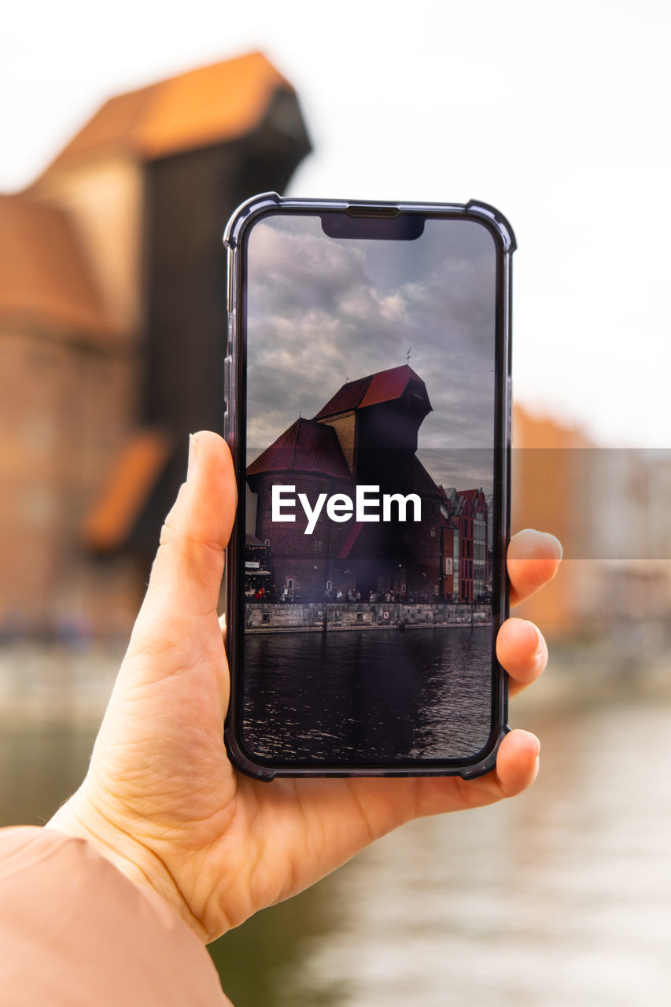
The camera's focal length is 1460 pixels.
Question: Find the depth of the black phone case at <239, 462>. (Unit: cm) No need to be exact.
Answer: 38 cm

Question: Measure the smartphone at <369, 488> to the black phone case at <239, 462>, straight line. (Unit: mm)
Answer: 34 mm

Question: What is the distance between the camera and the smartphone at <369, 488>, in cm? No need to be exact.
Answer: 38 cm

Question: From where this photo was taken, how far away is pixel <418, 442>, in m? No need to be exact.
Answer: 0.38 m

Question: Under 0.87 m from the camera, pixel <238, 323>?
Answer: Yes

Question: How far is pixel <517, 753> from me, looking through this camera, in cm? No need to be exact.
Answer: 38 cm

